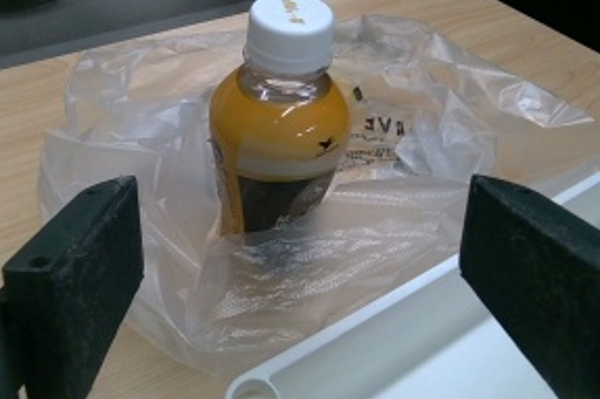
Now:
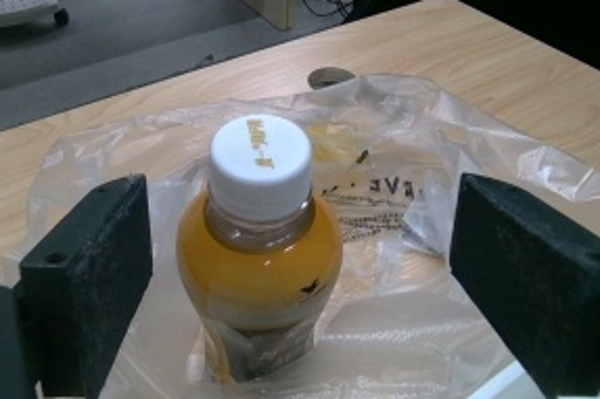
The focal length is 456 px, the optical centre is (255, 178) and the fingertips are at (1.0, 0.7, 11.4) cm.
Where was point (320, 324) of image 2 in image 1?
[329, 190]
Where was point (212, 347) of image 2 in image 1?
[230, 218]
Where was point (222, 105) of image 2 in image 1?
[236, 35]
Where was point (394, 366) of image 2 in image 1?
[391, 220]
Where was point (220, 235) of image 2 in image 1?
[251, 94]
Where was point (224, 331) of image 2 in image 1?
[246, 187]
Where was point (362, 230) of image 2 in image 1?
[357, 161]
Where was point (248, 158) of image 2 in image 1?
[283, 18]
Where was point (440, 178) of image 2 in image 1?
[429, 117]
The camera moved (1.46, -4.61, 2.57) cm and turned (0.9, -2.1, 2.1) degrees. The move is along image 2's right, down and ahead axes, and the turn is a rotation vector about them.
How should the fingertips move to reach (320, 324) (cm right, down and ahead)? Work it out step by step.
Same point in image 1: (329, 190)
Lens distortion: small
With the camera's turn undone = (329, 190) rotated by (-0.9, 2.1, -2.1) degrees = (347, 194)
Shift in y = 194 − 324 = -130 px
Pixels from centre = 194 − 178 = 16 px
Depth = (focal length × move down − pixels from centre × move ahead) / shift = (456 × (-4.61) − 16 × 2.57) / (-130) = (-2102.16 − 41.12) / (-130) = -2143.28 / (-130) = 16.5 cm
Right of the camera = (x − centre x) × depth / focal length = (320 − 255) × 16.5 / 456 = 2.4 cm
Down from the camera = (y − centre y) × depth / focal length = (324 − 178) × 16.5 / 456 = 5.3 cm
Offset = (right, down, depth) − fingertips = (2.4, 5.3, 16.5) − (1.0, 0.7, 11.4) = (1.4, 4.6, 5.1) cm
Between the fingers? no
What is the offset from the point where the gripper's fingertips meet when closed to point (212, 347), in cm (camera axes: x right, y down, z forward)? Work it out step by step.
Same point in image 1: (230, 218)
Lens distortion: small
With the camera's turn undone = (230, 218) rotated by (-0.9, 2.1, -2.1) degrees = (248, 226)
Shift in y = 226 − 347 = -121 px
Pixels from centre = 226 − 178 = 48 px
Depth = (focal length × move down − pixels from centre × move ahead) / shift = (456 × (-4.61) − 48 × 2.57) / (-121) = (-2102.16 − 123.36) / (-121) = -2225.52 / (-121) = 18.4 cm
Right of the camera = (x − centre x) × depth / focal length = (212 − 255) × 18.4 / 456 = -1.7 cm
Down from the camera = (y − centre y) × depth / focal length = (347 − 178) × 18.4 / 456 = 6.8 cm
Offset = (right, down, depth) − fingertips = (-1.7, 6.8, 18.4) − (1.0, 0.7, 11.4) = (-2.7, 6.1, 7.0) cm
Between the fingers? no
